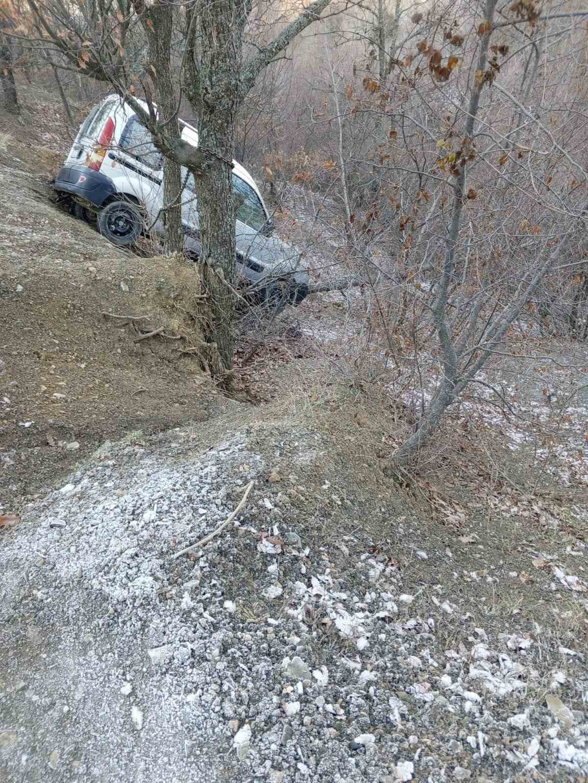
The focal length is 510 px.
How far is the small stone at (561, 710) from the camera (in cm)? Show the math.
Edge pixels: (546, 695), (571, 727)
True size ≈ 18.5 cm
Size in the image = sqrt((571 - 546)^2 + (727 - 695)^2) = 41 px
Depth = focal length * true size / size in the image = 510 * 18.5 / 41 = 230.1 cm
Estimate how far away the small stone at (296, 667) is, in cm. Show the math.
Edge pixels: (285, 671), (309, 671)
True size ≈ 10.9 cm
Size in the image = 309 - 285 = 24 px
Depth = focal length * true size / size in the image = 510 * 10.9 / 24 = 231.6 cm
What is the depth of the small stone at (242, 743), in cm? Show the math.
Edge pixels: (247, 723), (240, 759)
True size ≈ 14.4 cm
Size in the image = sqrt((247 - 240)^2 + (759 - 723)^2) = 37 px
Depth = focal length * true size / size in the image = 510 * 14.4 / 37 = 198.5 cm
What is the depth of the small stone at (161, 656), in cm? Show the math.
Edge pixels: (147, 653), (172, 653)
True size ≈ 11.2 cm
Size in the image = 172 - 147 = 25 px
Depth = focal length * true size / size in the image = 510 * 11.2 / 25 = 228.5 cm
